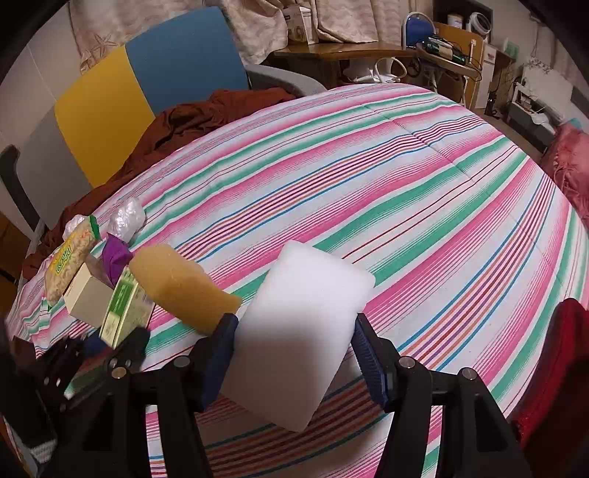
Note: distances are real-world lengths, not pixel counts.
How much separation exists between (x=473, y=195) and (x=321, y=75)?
0.747 meters

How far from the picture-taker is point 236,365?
10.4cm

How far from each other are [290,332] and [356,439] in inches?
3.49

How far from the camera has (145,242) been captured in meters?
0.225

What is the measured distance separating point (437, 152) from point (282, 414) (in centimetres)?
31.0

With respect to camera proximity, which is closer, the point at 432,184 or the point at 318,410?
the point at 318,410

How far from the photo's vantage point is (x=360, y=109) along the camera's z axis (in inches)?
11.40

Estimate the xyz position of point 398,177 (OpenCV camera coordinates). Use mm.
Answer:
(108, -83, 205)

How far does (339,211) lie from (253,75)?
0.751 meters

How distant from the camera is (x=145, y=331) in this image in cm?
16.1

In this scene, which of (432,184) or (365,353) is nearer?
(365,353)

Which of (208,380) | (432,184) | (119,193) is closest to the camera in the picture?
(208,380)

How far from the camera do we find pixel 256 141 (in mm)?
278

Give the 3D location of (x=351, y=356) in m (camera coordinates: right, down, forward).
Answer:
(0.038, 0.064, 0.135)

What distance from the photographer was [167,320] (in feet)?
0.559

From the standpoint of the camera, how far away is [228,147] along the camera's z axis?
0.285 meters

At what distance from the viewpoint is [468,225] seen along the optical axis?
0.164 meters

